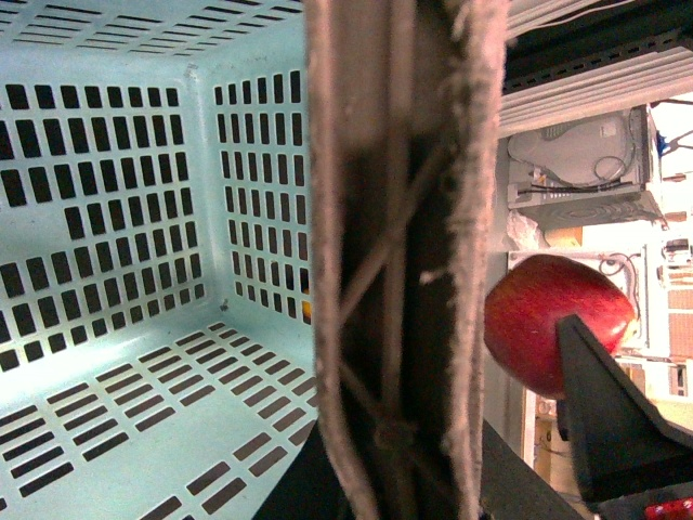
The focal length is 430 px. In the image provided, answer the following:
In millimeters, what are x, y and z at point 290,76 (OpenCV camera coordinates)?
(-33, -114, 261)

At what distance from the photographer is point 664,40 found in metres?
0.620

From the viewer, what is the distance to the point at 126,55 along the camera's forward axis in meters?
0.258

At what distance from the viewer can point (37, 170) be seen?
0.815 ft

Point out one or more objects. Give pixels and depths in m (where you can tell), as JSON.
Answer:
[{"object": "apple", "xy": [547, 315]}, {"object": "basket", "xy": [130, 217], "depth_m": 0.294}]

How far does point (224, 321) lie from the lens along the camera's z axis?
363 millimetres

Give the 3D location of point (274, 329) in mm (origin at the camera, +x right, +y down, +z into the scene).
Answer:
(-55, 50, 333)

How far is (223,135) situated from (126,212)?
86mm

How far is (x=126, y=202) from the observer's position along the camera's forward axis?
0.951 ft

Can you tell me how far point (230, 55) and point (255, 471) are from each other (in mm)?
253

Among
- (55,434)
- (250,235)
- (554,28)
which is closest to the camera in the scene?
(55,434)

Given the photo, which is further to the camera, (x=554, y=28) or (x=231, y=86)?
(x=554, y=28)

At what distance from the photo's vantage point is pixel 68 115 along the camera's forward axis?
25.2cm

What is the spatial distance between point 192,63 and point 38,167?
0.386 feet

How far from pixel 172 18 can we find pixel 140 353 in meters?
0.226

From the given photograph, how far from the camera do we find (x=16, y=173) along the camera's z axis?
243 mm

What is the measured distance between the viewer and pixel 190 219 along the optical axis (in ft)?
1.073

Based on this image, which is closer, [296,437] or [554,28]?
[296,437]
